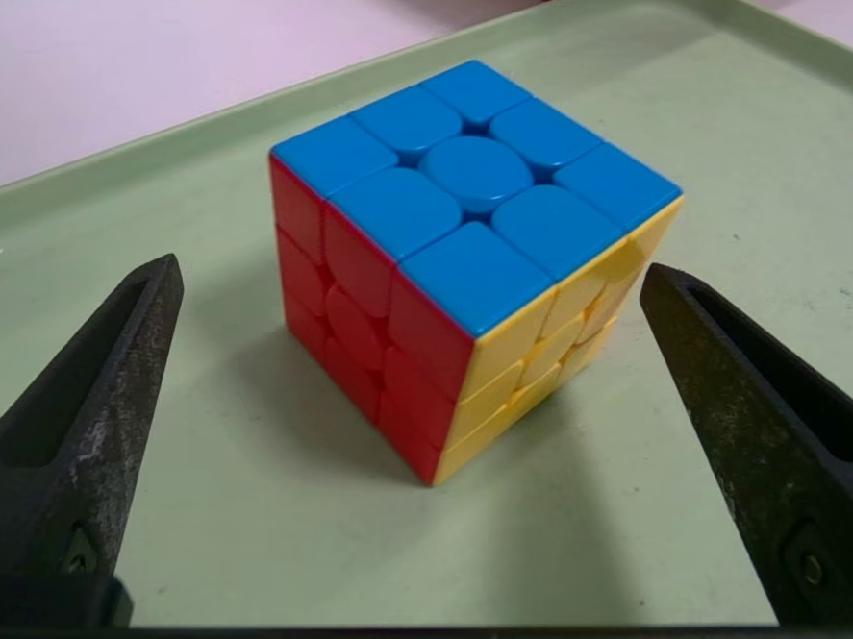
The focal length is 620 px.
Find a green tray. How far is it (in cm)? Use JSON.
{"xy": [818, 150], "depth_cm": 21.6}
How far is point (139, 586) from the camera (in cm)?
11.7
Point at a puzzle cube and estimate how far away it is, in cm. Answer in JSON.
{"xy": [472, 222], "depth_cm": 10.3}
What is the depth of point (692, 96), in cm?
23.5
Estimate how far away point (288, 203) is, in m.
0.117
